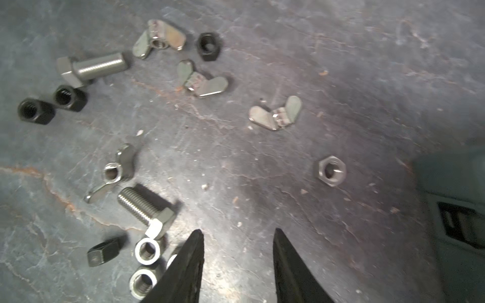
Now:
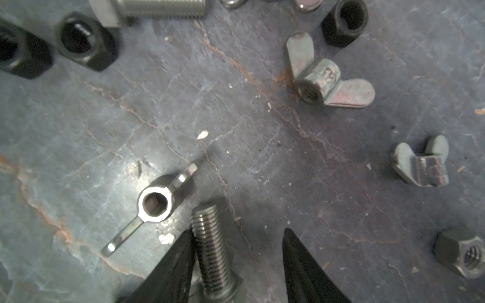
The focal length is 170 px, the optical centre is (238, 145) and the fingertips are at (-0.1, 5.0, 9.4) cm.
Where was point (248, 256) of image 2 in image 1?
[180, 201]
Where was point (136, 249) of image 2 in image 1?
[111, 208]
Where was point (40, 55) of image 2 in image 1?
[48, 110]
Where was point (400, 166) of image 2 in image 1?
[255, 120]
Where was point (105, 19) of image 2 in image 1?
[75, 84]
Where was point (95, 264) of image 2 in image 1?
[89, 222]
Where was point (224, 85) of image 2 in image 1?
[147, 101]
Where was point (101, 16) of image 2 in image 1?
[72, 83]
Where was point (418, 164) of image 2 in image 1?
[271, 116]
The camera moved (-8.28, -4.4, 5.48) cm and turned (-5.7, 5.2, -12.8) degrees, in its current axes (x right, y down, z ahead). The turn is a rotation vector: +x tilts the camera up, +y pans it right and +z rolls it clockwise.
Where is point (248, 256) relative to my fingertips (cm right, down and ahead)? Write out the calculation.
Match in image 1: (180, 201)
Lens distortion: small
Corrected for the turn = (180, 201) rotated by (5.7, -5.2, 12.8) degrees = (154, 169)
Parallax in x = 154 - 248 = -94 px
Pixels from centre = 154 - 238 = -84 px
Depth = (focal length * move right - pixels from centre * move ahead) / parallax = (170 * (-8.28) - (-84) * 5.48) / (-94) = (-1407.6 - (-460.32)) / (-94) = -947.28 / (-94) = 10.1 cm
Right of the camera: about 0.6 cm
Down from the camera: about 6.2 cm
From the fingertips = (right, down, depth) - fingertips = (0.6, 6.2, 10.1) - (-0.1, 5.0, 9.4) = (0.7, 1.2, 0.7) cm
Between the fingers? maybe
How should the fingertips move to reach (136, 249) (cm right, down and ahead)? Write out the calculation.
Match in image 1: (111, 208)
Lens distortion: small
Corrected for the turn = (111, 208) rotated by (5.7, -5.2, 12.8) degrees = (79, 161)
Parallax in y = 161 - 249 = -88 px
Pixels from centre = 161 - 145 = 16 px
Depth = (focal length * move down - pixels from centre * move ahead) / parallax = (170 * (-4.4) - 16 * 5.48) / (-88) = (-748 - 87.68) / (-88) = -835.68 / (-88) = 9.5 cm
Right of the camera: about -5.7 cm
Down from the camera: about 5.5 cm
From the fingertips = (right, down, depth) - fingertips = (-5.7, 5.5, 9.5) - (-0.1, 5.0, 9.4) = (-5.6, 0.5, 0.1) cm
Between the fingers? no
